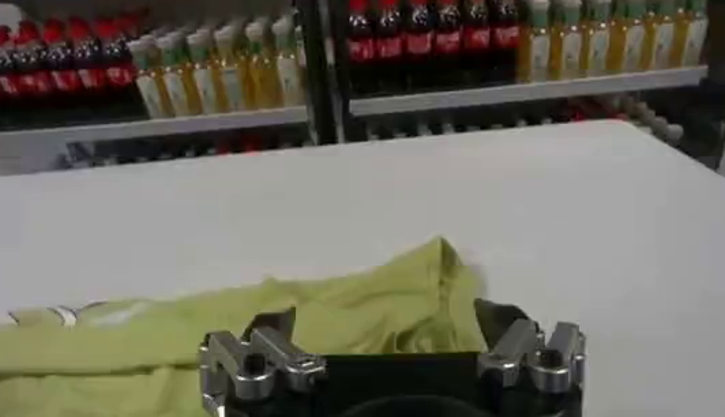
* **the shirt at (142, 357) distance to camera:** 0.32 m
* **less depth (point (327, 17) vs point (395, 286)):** point (395, 286)
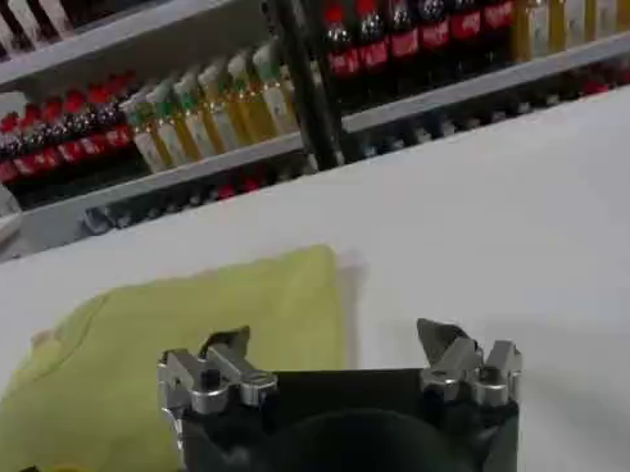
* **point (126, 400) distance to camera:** 0.31 m
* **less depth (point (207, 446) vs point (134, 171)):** point (207, 446)
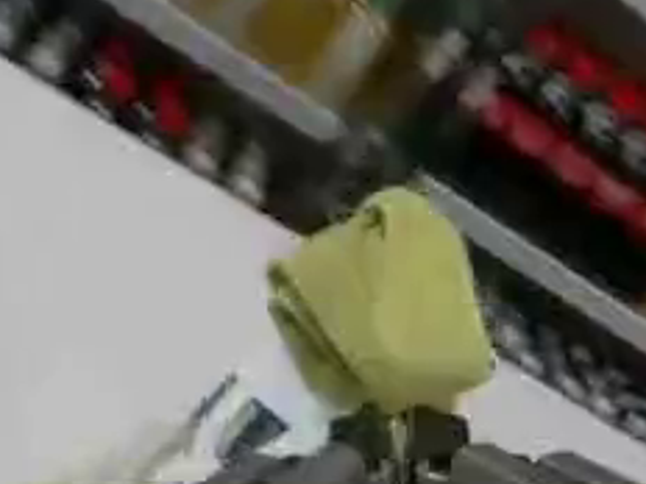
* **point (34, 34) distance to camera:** 1.15 m
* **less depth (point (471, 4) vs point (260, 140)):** point (471, 4)
